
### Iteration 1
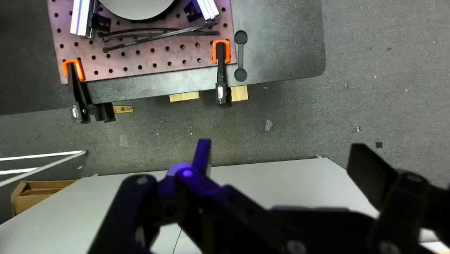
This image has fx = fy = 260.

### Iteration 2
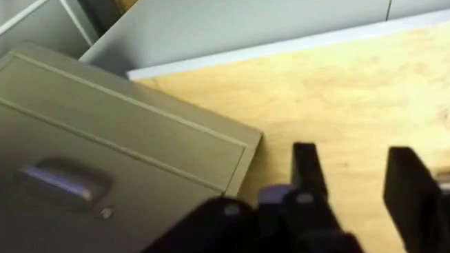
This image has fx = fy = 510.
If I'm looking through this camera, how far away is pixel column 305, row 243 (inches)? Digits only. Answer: 3.9
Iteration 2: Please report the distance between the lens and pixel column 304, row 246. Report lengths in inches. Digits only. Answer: 3.9
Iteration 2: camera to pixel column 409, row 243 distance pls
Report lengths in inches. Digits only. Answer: 5.6
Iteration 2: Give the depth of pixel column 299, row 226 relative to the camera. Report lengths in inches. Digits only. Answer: 4.5
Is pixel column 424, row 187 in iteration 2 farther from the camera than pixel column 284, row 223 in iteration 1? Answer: Yes.
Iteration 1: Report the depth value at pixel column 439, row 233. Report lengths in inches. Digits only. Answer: 4.5
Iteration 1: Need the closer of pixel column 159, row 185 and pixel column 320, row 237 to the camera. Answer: pixel column 320, row 237
